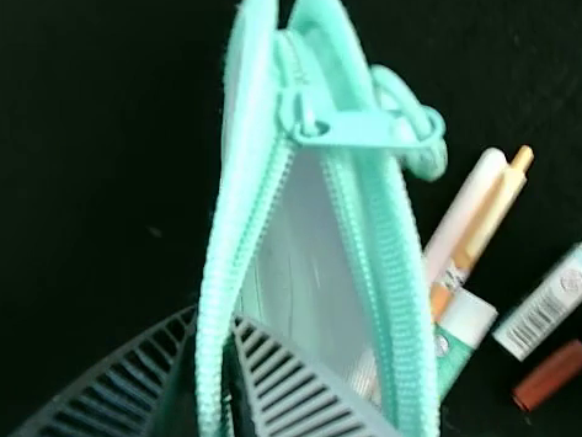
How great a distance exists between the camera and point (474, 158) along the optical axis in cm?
27.9

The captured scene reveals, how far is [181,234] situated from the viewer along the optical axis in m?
0.304

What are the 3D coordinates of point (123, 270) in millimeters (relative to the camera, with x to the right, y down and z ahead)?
(-94, 29, 309)

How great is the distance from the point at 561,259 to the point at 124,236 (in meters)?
0.221

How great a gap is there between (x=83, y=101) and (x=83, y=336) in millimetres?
135

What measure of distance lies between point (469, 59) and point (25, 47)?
24.6 cm

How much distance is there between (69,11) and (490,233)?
258mm

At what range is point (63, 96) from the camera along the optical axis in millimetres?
317

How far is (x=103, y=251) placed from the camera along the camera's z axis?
1.021 ft

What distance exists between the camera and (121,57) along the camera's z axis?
311 millimetres

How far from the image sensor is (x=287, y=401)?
0.322ft

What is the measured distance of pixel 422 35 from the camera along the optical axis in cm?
28.4

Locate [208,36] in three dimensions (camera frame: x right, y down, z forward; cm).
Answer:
(-4.5, -9.8, 30.3)

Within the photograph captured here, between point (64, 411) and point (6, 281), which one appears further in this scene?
point (6, 281)

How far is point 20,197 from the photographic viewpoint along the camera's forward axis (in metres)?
0.321

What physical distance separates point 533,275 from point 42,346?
0.875 ft

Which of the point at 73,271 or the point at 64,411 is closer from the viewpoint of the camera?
the point at 64,411

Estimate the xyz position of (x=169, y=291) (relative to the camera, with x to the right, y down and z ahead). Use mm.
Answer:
(-67, 40, 304)

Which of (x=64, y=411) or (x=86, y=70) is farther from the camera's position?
(x=86, y=70)

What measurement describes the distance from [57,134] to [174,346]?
240mm

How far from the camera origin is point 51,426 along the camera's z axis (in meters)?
0.086
